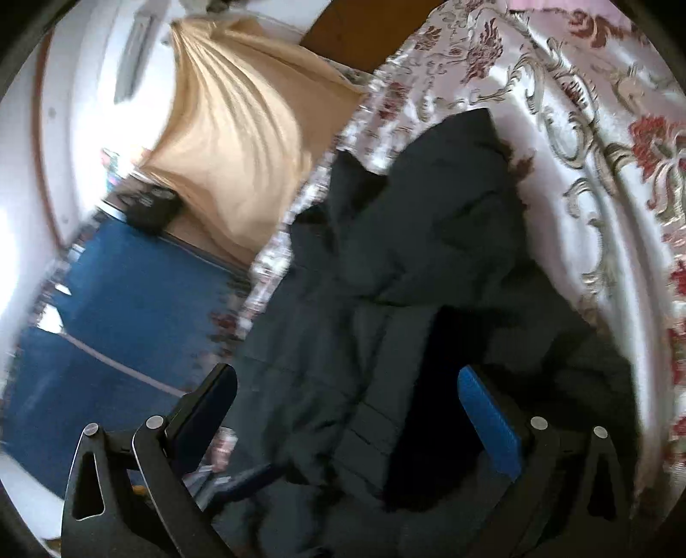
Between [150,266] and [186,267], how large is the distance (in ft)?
0.689

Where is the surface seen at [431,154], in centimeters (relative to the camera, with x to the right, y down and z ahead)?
(7.3, -11.4, 19.2)

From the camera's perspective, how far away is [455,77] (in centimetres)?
31.1

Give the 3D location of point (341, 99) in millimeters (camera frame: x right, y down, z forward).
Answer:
(-14, -1014, 1140)

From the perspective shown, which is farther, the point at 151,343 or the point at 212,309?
the point at 212,309

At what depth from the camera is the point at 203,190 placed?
1.375m

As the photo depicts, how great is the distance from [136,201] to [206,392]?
5.571 ft

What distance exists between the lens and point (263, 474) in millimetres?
155

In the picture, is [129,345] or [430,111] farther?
[129,345]

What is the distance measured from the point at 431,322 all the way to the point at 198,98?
184.3 cm

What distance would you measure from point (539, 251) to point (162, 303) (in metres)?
1.349

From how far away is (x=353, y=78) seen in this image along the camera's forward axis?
3.512 feet

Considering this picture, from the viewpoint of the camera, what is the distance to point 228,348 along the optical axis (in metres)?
1.127

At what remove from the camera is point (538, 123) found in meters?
0.139

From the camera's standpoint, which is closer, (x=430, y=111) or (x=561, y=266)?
(x=561, y=266)

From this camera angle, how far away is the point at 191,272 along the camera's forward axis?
1242 mm

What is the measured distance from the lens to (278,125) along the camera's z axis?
41.91 inches
